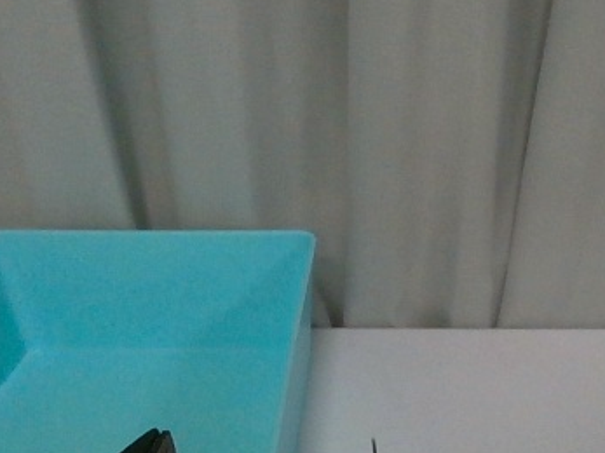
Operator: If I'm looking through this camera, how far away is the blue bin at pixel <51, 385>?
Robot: The blue bin at pixel <51, 385> sits about 520 mm away.
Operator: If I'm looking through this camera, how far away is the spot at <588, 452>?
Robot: The spot at <588, 452> sits about 429 mm away.
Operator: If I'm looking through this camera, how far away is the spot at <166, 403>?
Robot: The spot at <166, 403> sits about 494 mm away.
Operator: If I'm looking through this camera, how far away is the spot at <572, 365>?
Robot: The spot at <572, 365> sits about 511 mm away.
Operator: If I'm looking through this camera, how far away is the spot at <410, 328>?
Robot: The spot at <410, 328> sits about 564 mm away.
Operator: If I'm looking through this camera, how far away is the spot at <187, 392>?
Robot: The spot at <187, 392> sits about 502 mm away.
